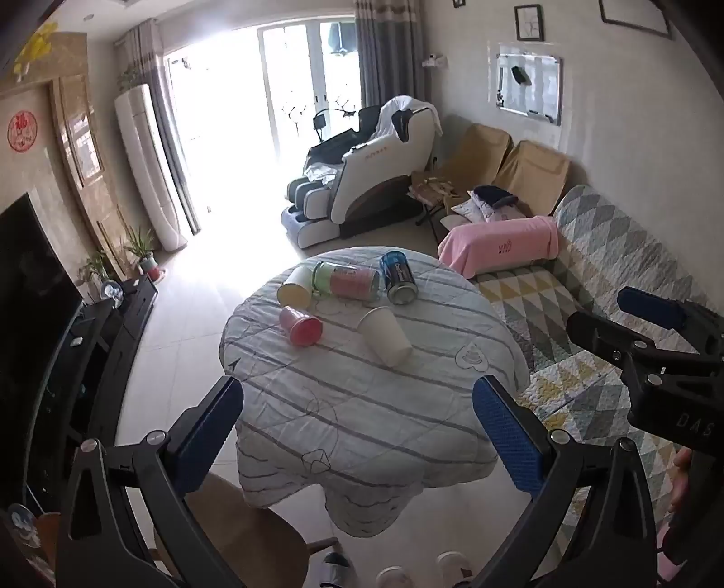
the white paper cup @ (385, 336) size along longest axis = 4.1 inches
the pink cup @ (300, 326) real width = 3.3 inches
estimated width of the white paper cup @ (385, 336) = 2.6 inches
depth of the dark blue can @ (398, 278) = 22.1 inches
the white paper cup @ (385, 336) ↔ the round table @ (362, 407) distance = 4.8 inches
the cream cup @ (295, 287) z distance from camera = 21.7 inches
